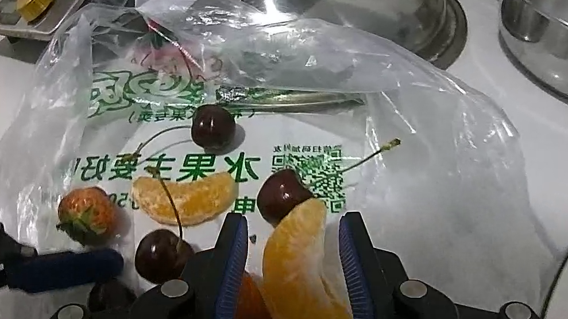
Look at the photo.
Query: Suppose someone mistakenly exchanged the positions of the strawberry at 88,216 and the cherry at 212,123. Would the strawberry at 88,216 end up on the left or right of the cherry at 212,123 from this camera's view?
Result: Right.
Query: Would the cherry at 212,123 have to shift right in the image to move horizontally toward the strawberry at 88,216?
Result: No.
